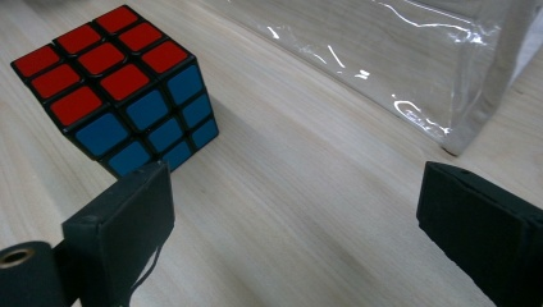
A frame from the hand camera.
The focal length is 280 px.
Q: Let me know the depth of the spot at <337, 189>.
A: 0.141 m
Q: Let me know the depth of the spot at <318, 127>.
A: 0.161 m
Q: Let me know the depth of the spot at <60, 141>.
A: 0.163 m
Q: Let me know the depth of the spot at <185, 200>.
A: 0.141 m
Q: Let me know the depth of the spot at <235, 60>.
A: 0.194 m
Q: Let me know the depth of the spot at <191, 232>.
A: 0.132 m
